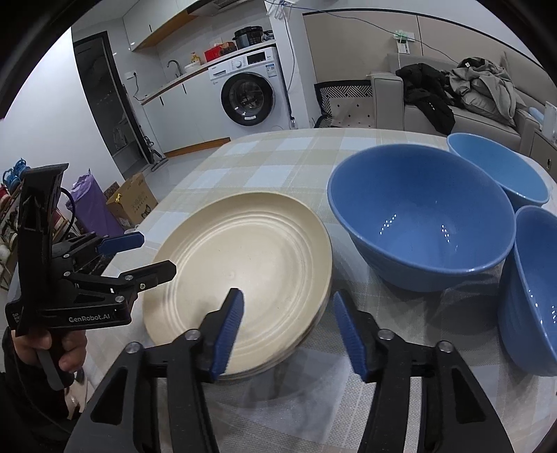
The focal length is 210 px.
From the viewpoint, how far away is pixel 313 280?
0.604 ft

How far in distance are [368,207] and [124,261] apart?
1.350ft

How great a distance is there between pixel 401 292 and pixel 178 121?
2753 mm

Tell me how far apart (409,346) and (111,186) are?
2.04 meters

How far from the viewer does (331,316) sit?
0.625 ft

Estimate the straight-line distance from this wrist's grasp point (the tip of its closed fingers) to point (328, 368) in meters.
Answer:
0.09

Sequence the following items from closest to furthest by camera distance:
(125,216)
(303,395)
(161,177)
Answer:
(303,395) → (125,216) → (161,177)

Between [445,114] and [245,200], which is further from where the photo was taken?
[445,114]

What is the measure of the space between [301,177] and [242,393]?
33.2cm

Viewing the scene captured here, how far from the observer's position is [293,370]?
163 millimetres

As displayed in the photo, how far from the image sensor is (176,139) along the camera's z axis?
2.26 metres

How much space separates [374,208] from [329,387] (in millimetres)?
183

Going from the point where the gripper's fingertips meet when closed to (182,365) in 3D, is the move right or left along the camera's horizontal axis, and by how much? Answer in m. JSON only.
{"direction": "left", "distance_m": 0.037}

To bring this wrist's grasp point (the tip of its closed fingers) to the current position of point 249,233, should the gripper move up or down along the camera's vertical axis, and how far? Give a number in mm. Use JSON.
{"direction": "up", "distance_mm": 43}

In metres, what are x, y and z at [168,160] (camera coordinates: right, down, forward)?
(-1.678, -1.092, 2.499)

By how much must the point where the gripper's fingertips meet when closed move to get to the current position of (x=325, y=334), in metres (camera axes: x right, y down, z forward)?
(0.033, 0.051, 0.052)

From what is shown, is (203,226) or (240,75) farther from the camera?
(240,75)

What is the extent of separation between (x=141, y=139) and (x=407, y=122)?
302.3 centimetres

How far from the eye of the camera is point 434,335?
15.3 centimetres

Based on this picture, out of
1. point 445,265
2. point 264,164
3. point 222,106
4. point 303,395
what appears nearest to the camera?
point 303,395

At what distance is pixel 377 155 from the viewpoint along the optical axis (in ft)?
0.70

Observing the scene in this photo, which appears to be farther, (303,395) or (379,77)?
(379,77)

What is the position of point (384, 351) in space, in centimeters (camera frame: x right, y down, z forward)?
(3.7, 4.4, 6.9)

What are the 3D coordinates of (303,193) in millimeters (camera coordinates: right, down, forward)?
(23, -70, 329)

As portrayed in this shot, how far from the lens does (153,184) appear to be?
2.03 m

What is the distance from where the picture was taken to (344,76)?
163.7 cm

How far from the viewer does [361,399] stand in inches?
5.18
